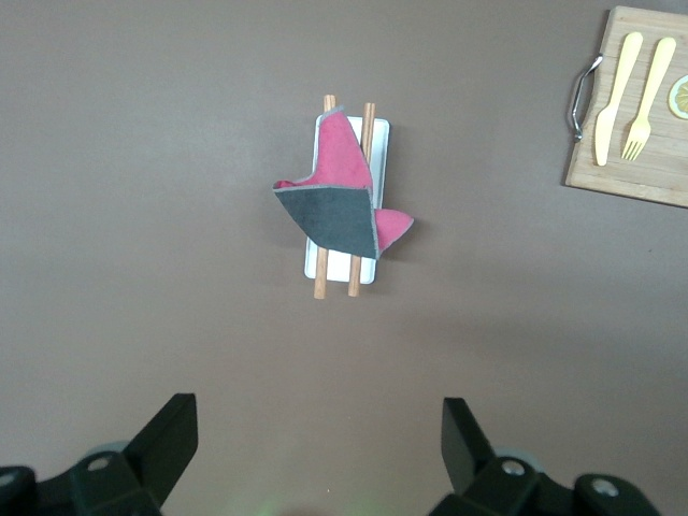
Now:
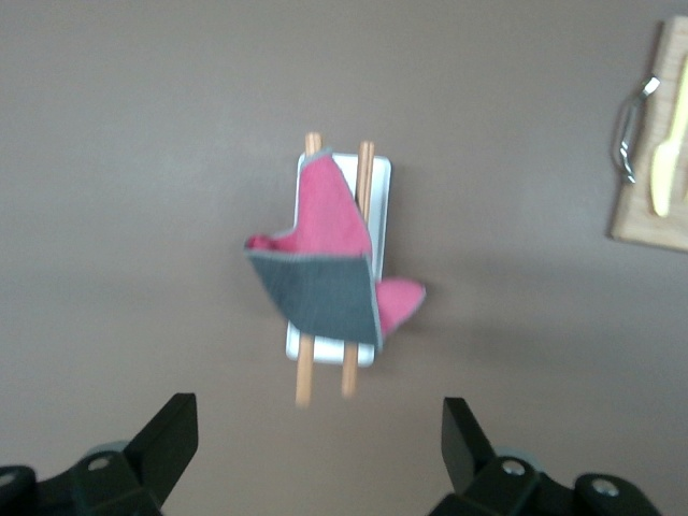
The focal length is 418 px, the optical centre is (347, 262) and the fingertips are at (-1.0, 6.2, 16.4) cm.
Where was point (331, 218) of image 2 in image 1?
[342, 159]
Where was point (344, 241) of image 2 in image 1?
[352, 176]
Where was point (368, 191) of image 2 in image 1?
[370, 141]
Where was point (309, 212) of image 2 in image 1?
[325, 154]
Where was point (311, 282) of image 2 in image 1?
[327, 205]
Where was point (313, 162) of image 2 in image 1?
[329, 116]
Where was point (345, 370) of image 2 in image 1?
[351, 276]
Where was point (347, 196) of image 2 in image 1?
[354, 142]
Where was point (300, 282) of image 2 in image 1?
[318, 204]
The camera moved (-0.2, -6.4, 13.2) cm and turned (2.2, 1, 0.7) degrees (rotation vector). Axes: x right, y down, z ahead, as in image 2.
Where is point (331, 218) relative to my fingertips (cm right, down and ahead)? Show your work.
In image 1: (342, 159)
Lens distortion: small
Corrected for the turn = (342, 159) rotated by (-2.2, -1, -0.7) degrees = (334, 176)
Disparity in y = 176 - 218 = -42 px
Pixels from centre = 176 - 262 = -86 px
Depth = (focal length · move down - pixels from centre · move ahead) / disparity = (418 · (-6.4) - (-86) · 13.2) / (-42) = (-2675.2 - (-1135.2)) / (-42) = -1540 / (-42) = 36.7 cm
Right of the camera = (x - centre x) · depth / focal length = (331 - 347) · 36.7 / 418 = -1.4 cm
Down from the camera = (y - centre y) · depth / focal length = (218 - 262) · 36.7 / 418 = -3.9 cm
Offset = (right, down, depth) - fingertips = (-1.4, -3.9, 36.7) - (-1.0, 6.2, 16.4) = (-0.4, -10.1, 20.3) cm
Between the fingers? no
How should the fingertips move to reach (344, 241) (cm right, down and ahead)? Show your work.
In image 1: (352, 176)
Lens distortion: small
Corrected for the turn = (352, 176) rotated by (-2.2, -1, -0.7) degrees = (344, 193)
Disparity in y = 193 - 241 = -48 px
Pixels from centre = 193 - 262 = -69 px
Depth = (focal length · move down - pixels from centre · move ahead) / disparity = (418 · (-6.4) - (-69) · 13.2) / (-48) = (-2675.2 - (-910.8)) / (-48) = -1764.4 / (-48) = 36.8 cm
Right of the camera = (x - centre x) · depth / focal length = (344 - 347) · 36.8 / 418 = -0.3 cm
Down from the camera = (y - centre y) · depth / focal length = (241 - 262) · 36.8 / 418 = -1.8 cm
Offset = (right, down, depth) - fingertips = (-0.3, -1.8, 36.8) - (-1.0, 6.2, 16.4) = (0.7, -8.0, 20.4) cm
Between the fingers? no
